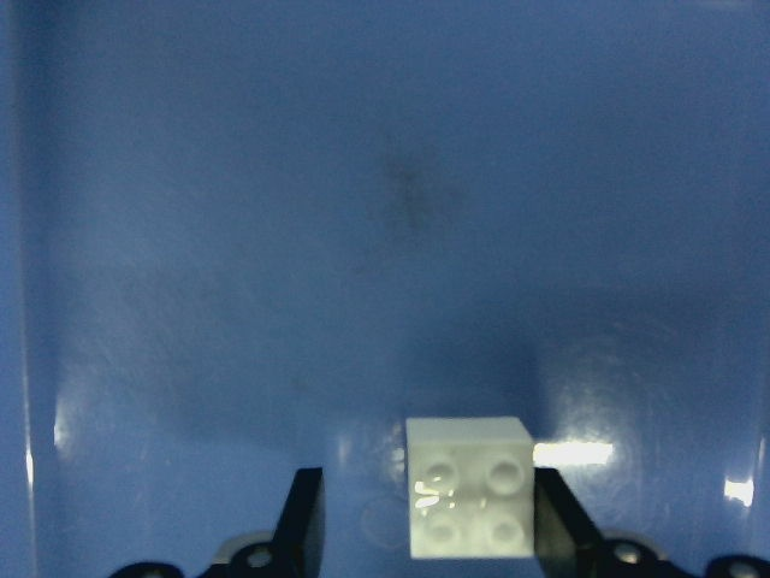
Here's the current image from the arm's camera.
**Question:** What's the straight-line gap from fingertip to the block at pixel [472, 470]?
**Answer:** Approx. 1.9 centimeters.

